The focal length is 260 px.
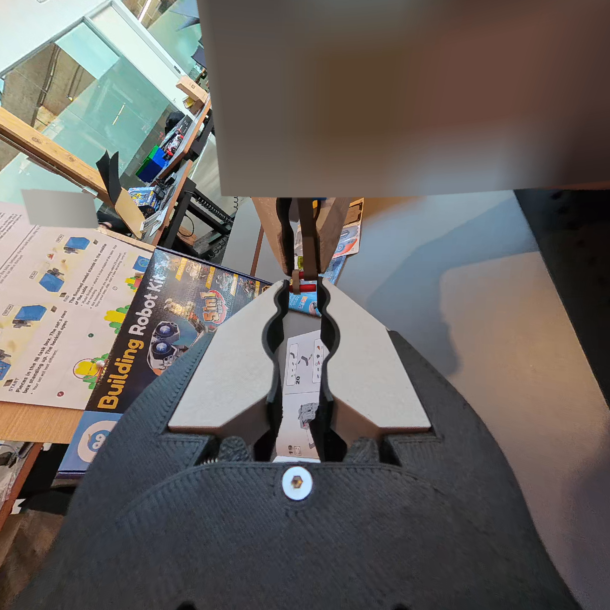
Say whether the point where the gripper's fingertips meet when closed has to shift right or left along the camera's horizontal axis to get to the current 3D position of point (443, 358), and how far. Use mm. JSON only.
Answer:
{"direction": "right", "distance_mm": 158}

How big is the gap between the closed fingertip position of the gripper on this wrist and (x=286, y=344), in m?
0.319

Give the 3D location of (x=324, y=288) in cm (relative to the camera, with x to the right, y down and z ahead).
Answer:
(1.0, -0.8, 12.3)

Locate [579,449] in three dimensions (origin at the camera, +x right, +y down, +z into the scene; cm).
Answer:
(21.8, 11.5, 20.4)

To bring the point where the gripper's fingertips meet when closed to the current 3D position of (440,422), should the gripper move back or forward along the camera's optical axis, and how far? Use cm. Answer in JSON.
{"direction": "back", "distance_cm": 8.8}

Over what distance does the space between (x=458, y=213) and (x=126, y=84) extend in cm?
648.0

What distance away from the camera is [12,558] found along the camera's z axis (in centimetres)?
261.5

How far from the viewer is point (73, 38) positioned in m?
4.004

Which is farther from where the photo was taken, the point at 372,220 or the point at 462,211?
the point at 372,220

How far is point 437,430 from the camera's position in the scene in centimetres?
6.3

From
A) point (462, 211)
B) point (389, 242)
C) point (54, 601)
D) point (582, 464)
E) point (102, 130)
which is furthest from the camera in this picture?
point (102, 130)

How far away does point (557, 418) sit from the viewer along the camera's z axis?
0.715 ft

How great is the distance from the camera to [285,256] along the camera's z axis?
0.485 ft

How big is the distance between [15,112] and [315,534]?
5.565 m

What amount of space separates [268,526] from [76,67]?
6430 mm

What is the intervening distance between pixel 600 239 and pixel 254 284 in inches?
17.37

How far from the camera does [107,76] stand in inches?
167.34

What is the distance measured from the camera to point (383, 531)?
0.144 feet

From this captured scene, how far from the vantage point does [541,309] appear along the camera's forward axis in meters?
0.256

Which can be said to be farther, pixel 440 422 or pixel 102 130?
pixel 102 130

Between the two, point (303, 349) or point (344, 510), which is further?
point (303, 349)

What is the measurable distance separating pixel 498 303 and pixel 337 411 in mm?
296

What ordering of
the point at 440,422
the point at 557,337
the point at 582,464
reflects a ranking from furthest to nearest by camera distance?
the point at 557,337 → the point at 582,464 → the point at 440,422

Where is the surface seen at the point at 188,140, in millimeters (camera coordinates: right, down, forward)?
(-979, -1378, 2145)

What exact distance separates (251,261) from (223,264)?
0.145 meters

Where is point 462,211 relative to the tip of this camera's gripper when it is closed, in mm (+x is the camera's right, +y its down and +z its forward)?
(220, -116, 204)

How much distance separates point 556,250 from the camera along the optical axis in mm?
256
